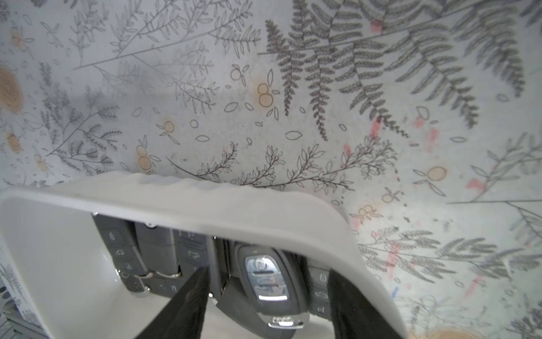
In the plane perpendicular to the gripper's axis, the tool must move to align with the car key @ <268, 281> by 0 millimetres left and 28 millimetres down.
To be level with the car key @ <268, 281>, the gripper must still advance 18 millimetres.
